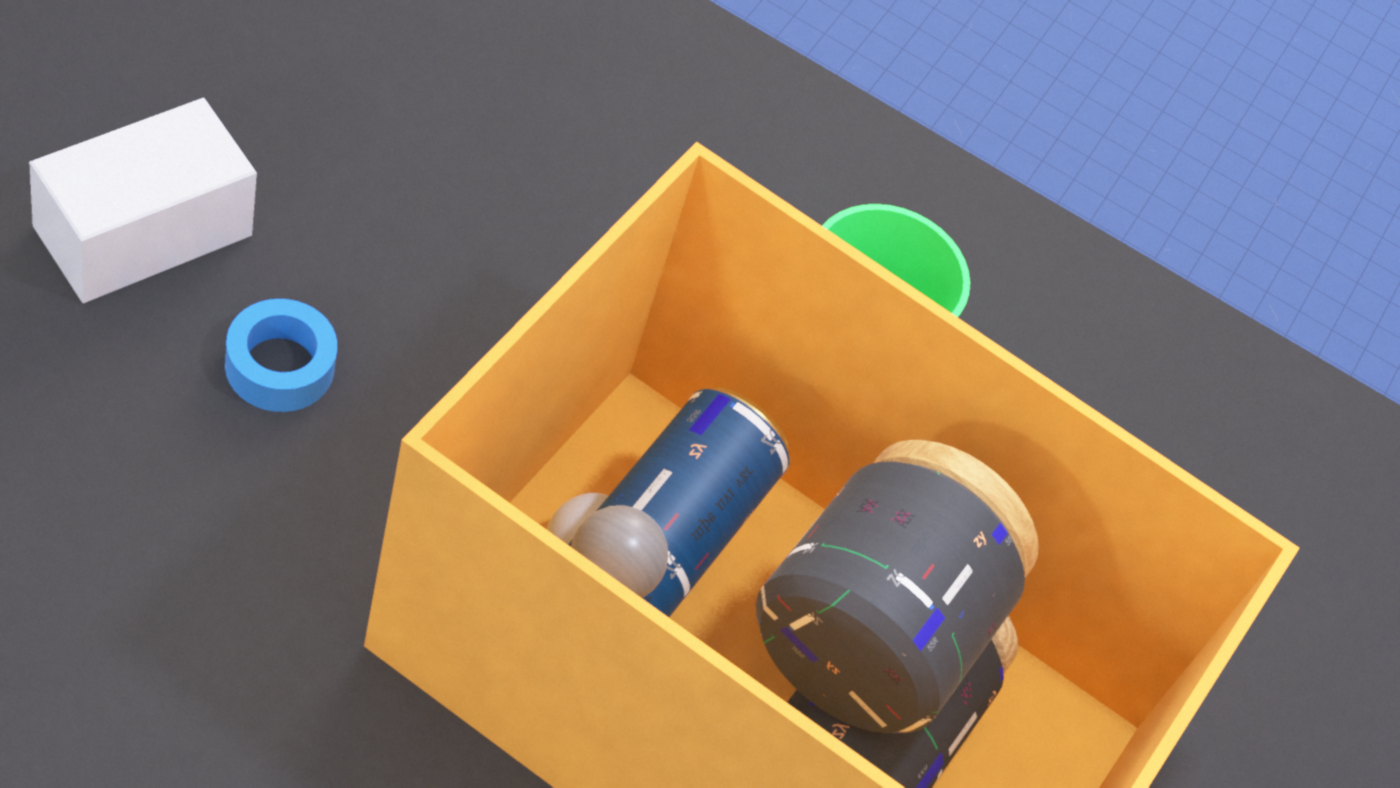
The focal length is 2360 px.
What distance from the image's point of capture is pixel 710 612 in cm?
107.0

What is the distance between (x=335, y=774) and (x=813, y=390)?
0.27m

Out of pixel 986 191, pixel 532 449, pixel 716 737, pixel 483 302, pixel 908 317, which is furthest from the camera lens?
pixel 986 191

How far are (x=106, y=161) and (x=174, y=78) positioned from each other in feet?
0.37

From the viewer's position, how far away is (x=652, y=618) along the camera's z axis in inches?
34.27

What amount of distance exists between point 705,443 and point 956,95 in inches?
47.85

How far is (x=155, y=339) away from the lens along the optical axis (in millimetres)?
1094

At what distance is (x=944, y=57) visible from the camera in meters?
2.19

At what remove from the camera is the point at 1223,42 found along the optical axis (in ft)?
7.46

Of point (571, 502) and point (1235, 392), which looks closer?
point (571, 502)

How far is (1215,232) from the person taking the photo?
2136 mm

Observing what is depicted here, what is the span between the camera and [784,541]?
1099 mm

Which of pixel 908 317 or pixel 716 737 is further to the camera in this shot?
pixel 908 317

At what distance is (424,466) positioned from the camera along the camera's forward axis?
0.89 metres

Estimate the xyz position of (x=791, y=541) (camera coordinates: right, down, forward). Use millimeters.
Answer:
(43, 69, 1100)

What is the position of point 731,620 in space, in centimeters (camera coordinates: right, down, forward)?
(1.4, 10.3, 107.0)

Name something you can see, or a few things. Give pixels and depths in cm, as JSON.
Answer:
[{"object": "jar", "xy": [898, 586], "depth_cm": 91.6}, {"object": "block", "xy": [142, 199], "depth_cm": 107.4}]

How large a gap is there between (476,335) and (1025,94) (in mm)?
1155
